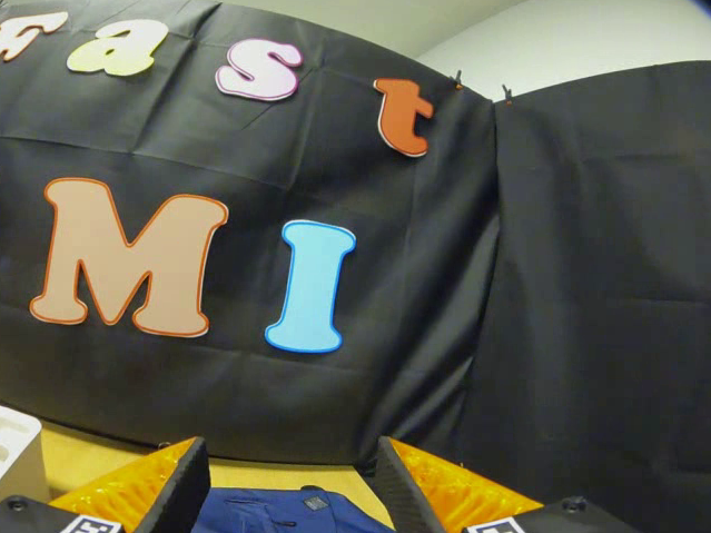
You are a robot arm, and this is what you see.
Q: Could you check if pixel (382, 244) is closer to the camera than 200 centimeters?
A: yes
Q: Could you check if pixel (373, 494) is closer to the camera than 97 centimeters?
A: yes
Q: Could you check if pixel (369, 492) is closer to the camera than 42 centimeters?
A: no
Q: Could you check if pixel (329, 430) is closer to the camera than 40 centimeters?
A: no
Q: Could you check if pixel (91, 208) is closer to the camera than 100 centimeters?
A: yes
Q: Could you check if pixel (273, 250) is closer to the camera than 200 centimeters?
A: yes
